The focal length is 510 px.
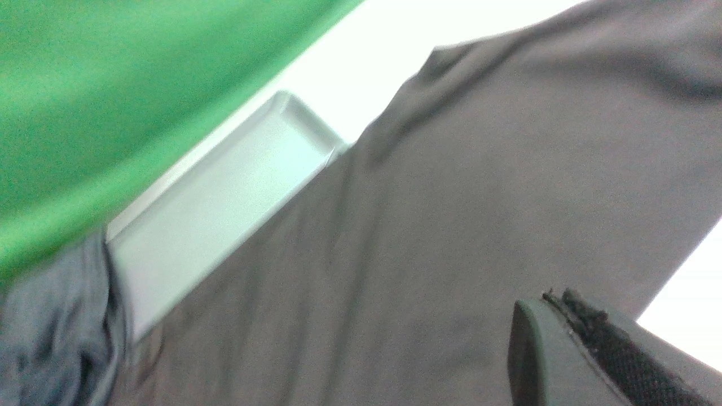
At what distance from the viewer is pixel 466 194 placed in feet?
1.29

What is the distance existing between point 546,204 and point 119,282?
338 mm

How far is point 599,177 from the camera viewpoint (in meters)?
0.38

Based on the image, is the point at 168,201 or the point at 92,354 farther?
the point at 168,201

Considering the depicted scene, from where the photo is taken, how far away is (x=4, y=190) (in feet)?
1.22

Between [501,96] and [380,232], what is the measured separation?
15.0 centimetres

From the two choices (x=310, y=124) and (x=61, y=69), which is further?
(x=310, y=124)

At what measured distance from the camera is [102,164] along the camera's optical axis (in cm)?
41.5

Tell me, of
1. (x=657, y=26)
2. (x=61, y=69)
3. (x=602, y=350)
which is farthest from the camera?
(x=657, y=26)

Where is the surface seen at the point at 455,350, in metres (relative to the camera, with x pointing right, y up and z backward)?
(0.063, -0.097, -0.351)

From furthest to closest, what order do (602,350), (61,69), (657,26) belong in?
(657,26) → (61,69) → (602,350)

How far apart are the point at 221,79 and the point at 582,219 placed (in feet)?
1.03

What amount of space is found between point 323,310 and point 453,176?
0.14m

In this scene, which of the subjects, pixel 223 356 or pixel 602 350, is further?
pixel 223 356

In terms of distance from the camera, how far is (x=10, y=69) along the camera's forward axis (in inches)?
12.85

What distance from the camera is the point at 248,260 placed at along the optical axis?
1.327ft

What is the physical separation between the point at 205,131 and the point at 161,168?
5.0 cm

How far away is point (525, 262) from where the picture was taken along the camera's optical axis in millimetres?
366

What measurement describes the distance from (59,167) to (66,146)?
0.02 m

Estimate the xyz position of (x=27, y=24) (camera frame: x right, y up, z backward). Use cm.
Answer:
(-20.9, 11.5, -31.7)

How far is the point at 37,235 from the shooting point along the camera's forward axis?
1.331 feet

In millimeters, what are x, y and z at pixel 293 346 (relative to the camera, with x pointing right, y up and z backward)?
(-51, -100, -372)

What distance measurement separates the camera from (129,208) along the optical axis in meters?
0.45
